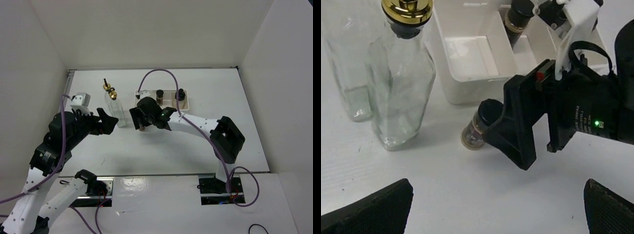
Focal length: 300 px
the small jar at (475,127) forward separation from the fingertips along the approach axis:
19.8cm
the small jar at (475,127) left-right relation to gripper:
left
